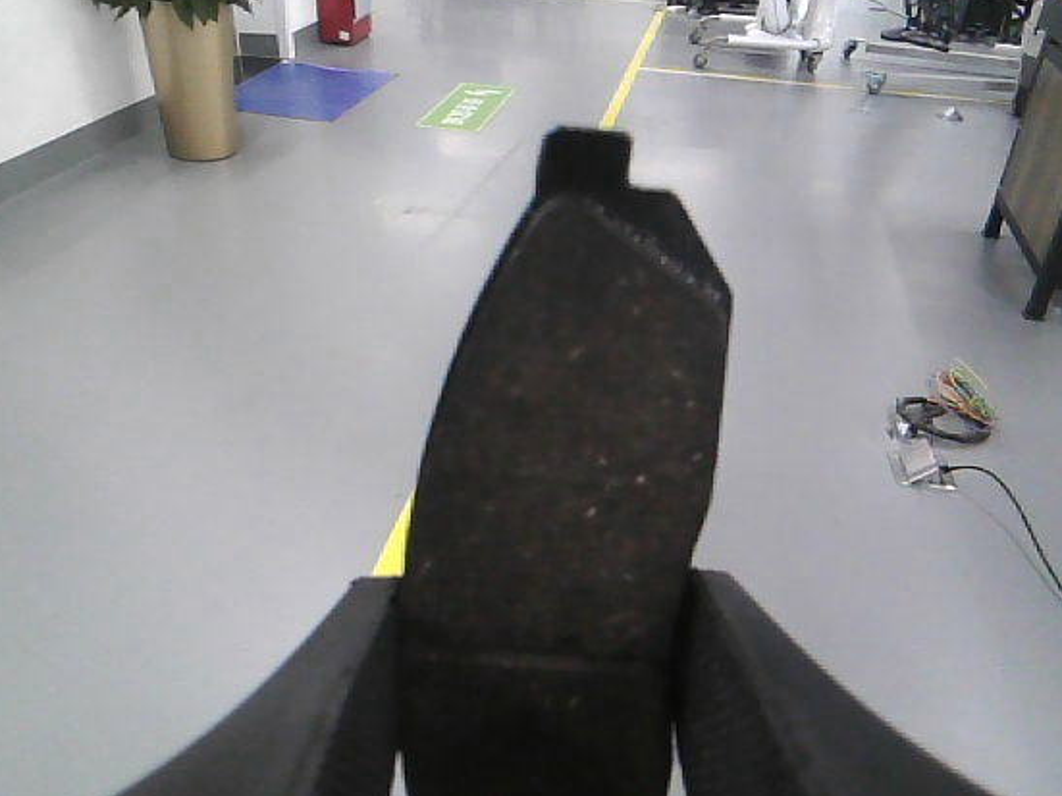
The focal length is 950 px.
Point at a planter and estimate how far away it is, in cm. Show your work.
Position in the image: (187, 56)
Edges: (187, 28), (193, 159)
Apparent size = sqrt((193 - 187)**2 + (159 - 28)**2) = 131 px
Physical size ~ 43.6 cm
Depth = focal length * physical size / apparent size = 950 * 43.6 / 131 = 316.2 cm
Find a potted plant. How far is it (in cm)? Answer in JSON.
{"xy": [184, 8], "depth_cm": 313.2}
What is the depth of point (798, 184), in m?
3.554
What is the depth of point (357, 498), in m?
1.822
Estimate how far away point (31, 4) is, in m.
2.937
